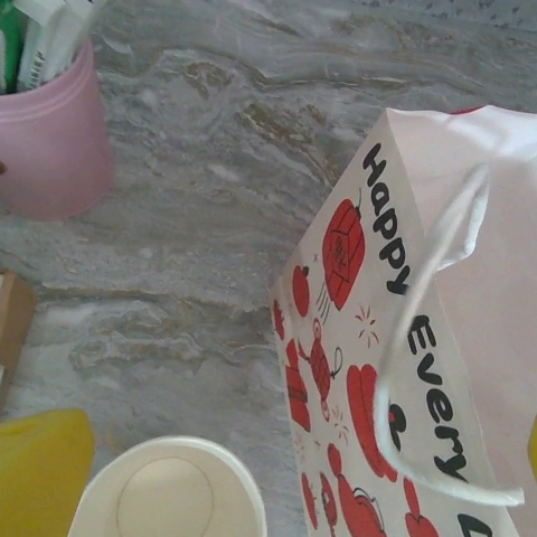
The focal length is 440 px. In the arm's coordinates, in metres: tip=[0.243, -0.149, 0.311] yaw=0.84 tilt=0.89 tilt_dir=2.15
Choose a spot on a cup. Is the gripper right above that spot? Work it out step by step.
Cup: at (36, 142)
Spot straight below the gripper: (227, 446)
Gap right in the image ≈ -0.134 m
Gap up in the image ≈ 0.185 m
Image right, in the arm's axes = (cos(yaw), sin(yaw)) = (cos(0.84), sin(0.84)) = (0.667, 0.745)
Image up, in the arm's axes = (-sin(yaw), cos(yaw)) = (-0.745, 0.667)
Move = gap right × image right + gap up × image up = -0.134 × (0.667, 0.745) + 0.185 × (-0.745, 0.667) = (-0.227, 0.024) m
Goal = tip + move = (0.243, -0.149) + (-0.227, 0.024) = (0.016, -0.125) m
Distance to move = √((-0.227)² + 0.024²) = 0.228 m
Lined up (within 0.02 m)? 0.228 ≥ 0.02, so no
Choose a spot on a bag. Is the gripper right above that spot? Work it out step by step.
Bag: at (534, 319)
Spot straight below the gripper: (227, 446)
Gap right in the image ≈ 0.170 m
Gap up in the image ≈ 0.069 m
Image right, in the arm's axes = (cos(yaw), sin(yaw)) = (cos(0.84), sin(0.84)) = (0.667, 0.745)
Image up, in the arm's axes = (-sin(yaw), cos(yaw)) = (-0.745, 0.667)
Move = gap right × image right + gap up × image up = 0.170 × (0.667, 0.745) + 0.069 × (-0.745, 0.667) = (0.062, 0.173) m
Goal = tip + move = (0.243, -0.149) + (0.062, 0.173) = (0.305, 0.024) m
Distance to move = √(0.062² + 0.173²) = 0.184 m
Lined up (within 0.02 m)? 0.184 ≥ 0.02, so no
